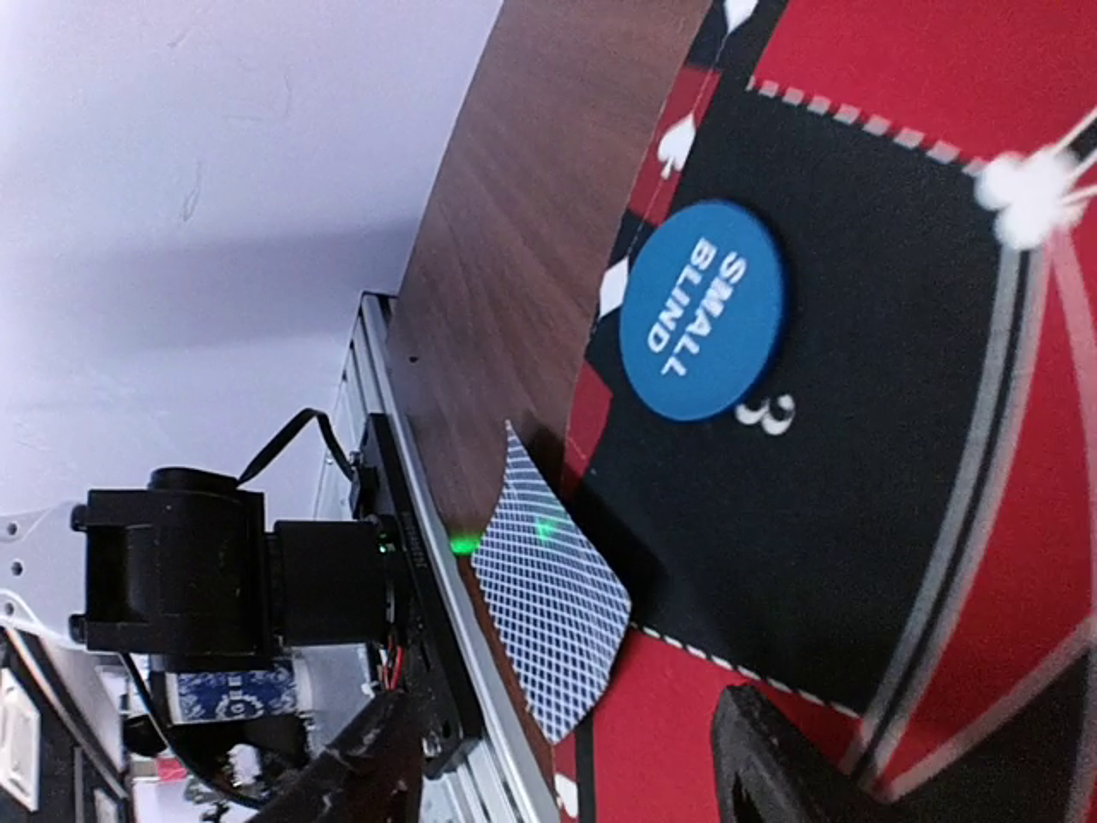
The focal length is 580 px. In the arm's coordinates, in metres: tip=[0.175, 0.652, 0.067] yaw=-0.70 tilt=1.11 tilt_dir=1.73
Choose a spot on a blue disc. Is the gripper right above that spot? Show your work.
Blue disc: at (703, 309)
Going straight down, the gripper lands at: (719, 680)
Error right in the picture ≈ 0.006 m (as if seen from straight overhead; perspective puts the point's pixel left of the landing spot)
Error up in the picture ≈ 0.080 m
Picture right, in the arm's axes = (cos(yaw), sin(yaw)) = (cos(-0.70), sin(-0.70)) = (0.765, -0.644)
Picture up, in the arm's axes = (-sin(yaw), cos(yaw)) = (0.644, 0.765)
Move = error right × picture right + error up × picture up = 0.006 × (0.765, -0.644) + 0.080 × (0.644, 0.765) = (0.056, 0.057) m
New position = tip + move = (0.175, 0.652) + (0.056, 0.057) = (0.231, 0.709) m
Length of the move = √(0.056² + 0.057²) = 0.080 m
Lined up (within 0.02 m)? 0.080 ≥ 0.02, so no
